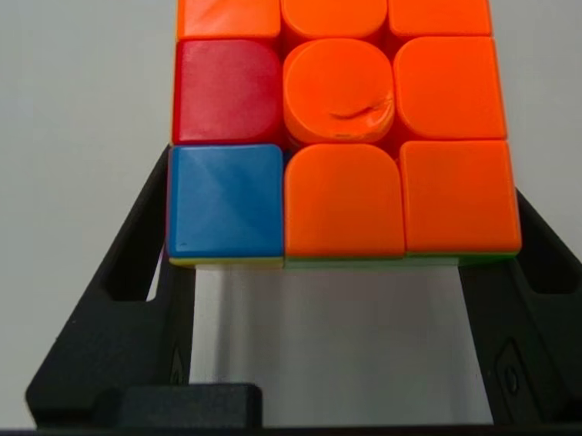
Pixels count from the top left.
I'd like the distance from the camera to the cube at (226, 177). A rough figure will do. Use a full sentence.
Answer:
The cube at (226, 177) has a depth from the camera of 3 inches.
Before I pick it up, is the cube at (226, 177) wider than 0.3 inches? True or false?
Answer:
True
